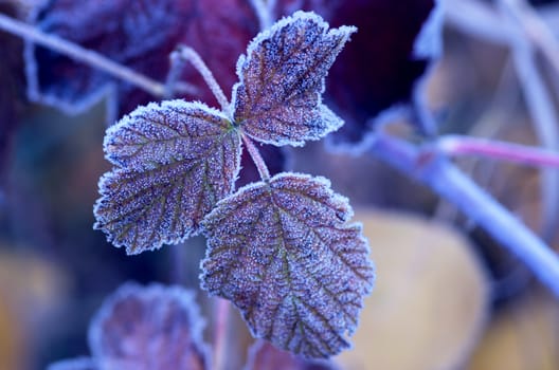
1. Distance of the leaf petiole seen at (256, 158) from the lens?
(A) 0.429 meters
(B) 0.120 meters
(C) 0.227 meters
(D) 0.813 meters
C
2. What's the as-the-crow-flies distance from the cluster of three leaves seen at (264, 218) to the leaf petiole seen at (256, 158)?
0.014 meters
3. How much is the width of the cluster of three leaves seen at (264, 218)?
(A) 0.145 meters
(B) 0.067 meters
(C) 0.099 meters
B
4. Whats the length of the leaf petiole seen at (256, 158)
0.012 meters
